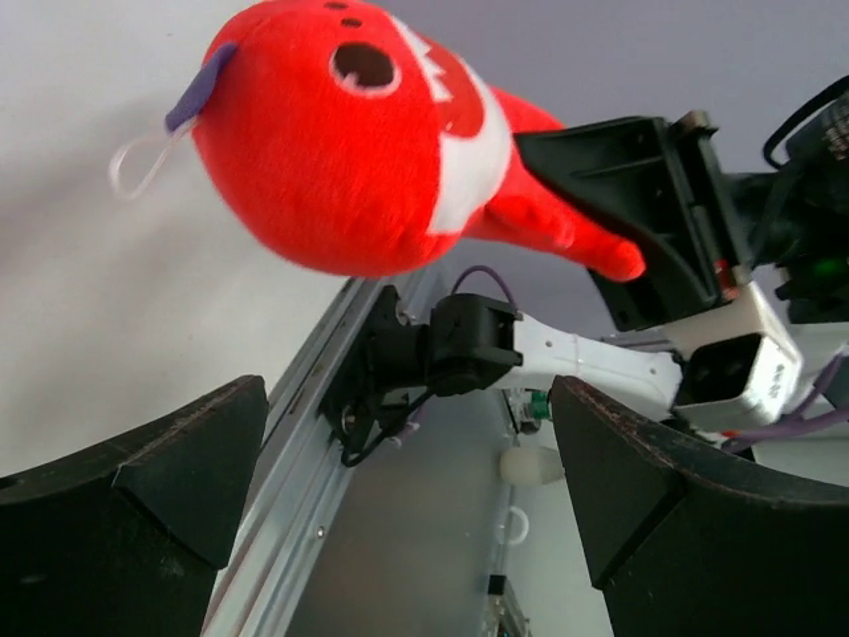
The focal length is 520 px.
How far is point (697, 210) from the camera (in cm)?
25.0
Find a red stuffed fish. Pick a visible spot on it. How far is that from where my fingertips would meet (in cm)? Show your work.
Where the fingertips would meet: at (407, 382), depth ≈ 14.9 cm
Red stuffed fish: at (358, 146), depth ≈ 17.2 cm
Ahead = object depth − fingertip depth = 17.2 − 14.9 = 2.3 cm
Right of the fingertips ≈ -1.7 cm
Down from the fingertips ≈ -7.6 cm
Total distance = √(ahead² + right² + down²) = √(2.3² + (-1.7)² + (-7.6)²) = 8.1 cm
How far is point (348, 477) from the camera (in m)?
0.478
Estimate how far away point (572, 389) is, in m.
0.129
